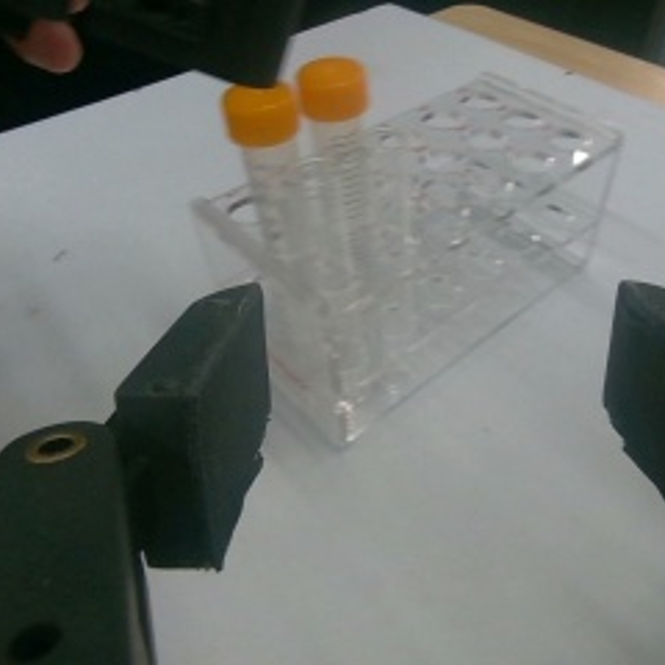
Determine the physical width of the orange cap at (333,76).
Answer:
Maybe 0.7 in.
